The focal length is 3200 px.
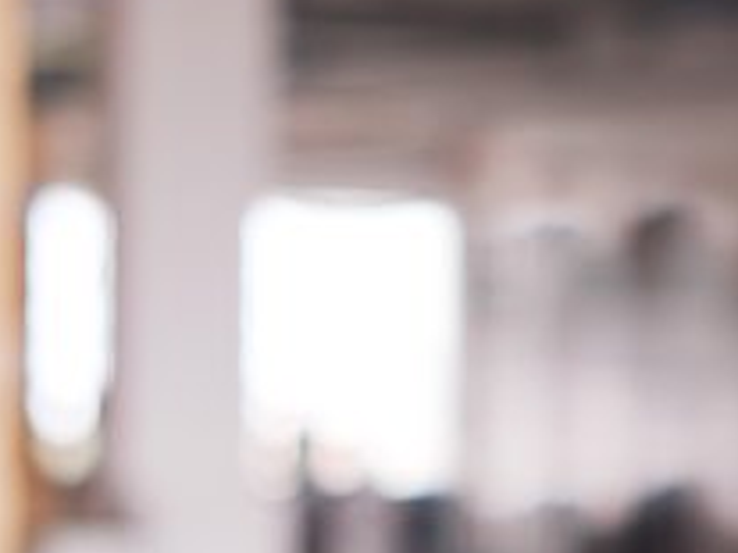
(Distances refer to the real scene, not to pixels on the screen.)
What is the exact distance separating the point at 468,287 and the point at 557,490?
1.31 m

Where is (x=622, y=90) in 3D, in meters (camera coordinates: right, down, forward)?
(1.39, -1.02, 17.75)

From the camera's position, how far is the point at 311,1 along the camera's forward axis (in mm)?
18631

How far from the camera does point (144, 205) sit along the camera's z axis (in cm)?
954

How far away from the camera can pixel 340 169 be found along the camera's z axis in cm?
2028

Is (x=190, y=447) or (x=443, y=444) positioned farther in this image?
(x=443, y=444)

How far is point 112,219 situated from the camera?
9.60m

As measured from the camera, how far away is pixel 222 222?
9.58 metres

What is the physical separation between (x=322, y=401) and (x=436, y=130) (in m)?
2.18

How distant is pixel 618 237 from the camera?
17.7 meters

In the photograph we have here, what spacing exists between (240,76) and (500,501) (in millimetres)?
8911

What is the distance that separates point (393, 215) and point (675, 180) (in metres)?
3.69

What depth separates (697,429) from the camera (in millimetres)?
17049

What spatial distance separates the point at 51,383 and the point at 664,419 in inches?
239

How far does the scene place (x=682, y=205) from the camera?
17.4 m

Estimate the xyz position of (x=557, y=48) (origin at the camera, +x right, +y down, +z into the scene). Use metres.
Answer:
(1.06, -1.30, 18.29)

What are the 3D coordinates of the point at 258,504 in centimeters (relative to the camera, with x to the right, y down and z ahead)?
(-32, 68, 976)

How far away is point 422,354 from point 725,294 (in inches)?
170

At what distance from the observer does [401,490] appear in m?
20.4
